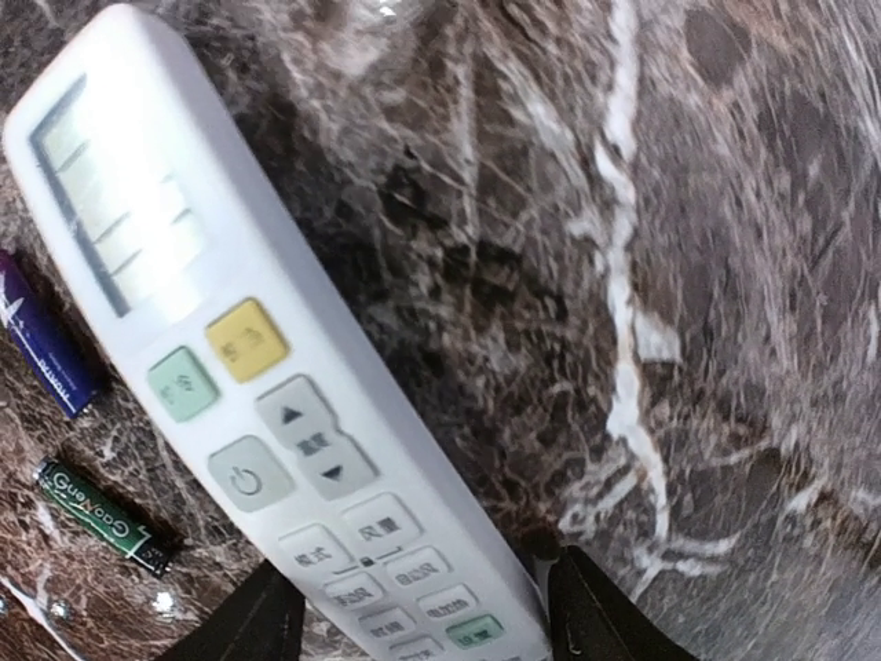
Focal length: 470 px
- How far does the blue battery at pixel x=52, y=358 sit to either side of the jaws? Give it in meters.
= left by 0.080
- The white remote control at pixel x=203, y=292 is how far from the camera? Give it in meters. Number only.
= 0.061
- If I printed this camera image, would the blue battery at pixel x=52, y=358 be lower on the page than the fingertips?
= no
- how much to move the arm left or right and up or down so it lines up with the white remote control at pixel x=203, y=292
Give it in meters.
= left by 0.032, up by 0.066
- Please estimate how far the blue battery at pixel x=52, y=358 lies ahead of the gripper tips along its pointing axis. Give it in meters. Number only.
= 0.006
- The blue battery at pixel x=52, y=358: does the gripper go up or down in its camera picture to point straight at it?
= up
